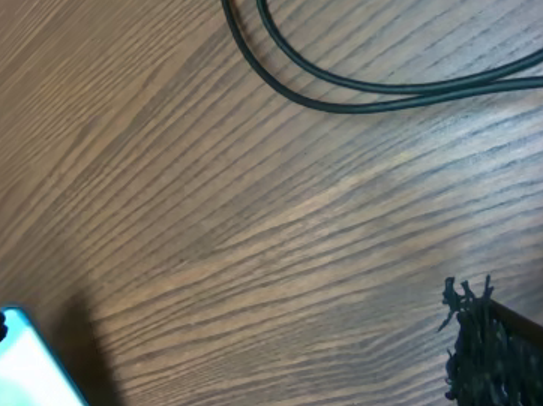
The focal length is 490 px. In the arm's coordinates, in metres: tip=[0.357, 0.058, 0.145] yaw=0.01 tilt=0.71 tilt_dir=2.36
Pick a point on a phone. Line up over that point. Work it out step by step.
Phone: pixel (27, 387)
Where the gripper would land: (402, 235)
Error right in the image: about -0.219 m
Error up in the image: about -0.107 m
Image right, in the arm's axes = (cos(yaw), sin(yaw)) = (cos(0.01), sin(0.01)) = (1.000, 0.010)
Image up, in the arm's axes = (-sin(yaw), cos(yaw)) = (-0.010, 1.000)
Move = error right * image right + error up * image up = -0.219 * (1.000, 0.010) + (-0.107) * (-0.010, 1.000) = (-0.218, -0.109) m
Target = tip + move = (0.357, 0.058) + (-0.218, -0.109) = (0.139, -0.051) m
Length of the move = sqrt((-0.218)^2 + (-0.109)^2) = 0.244 m
Lined up already (within 0.02 m)? 0.244 >= 0.02, so no
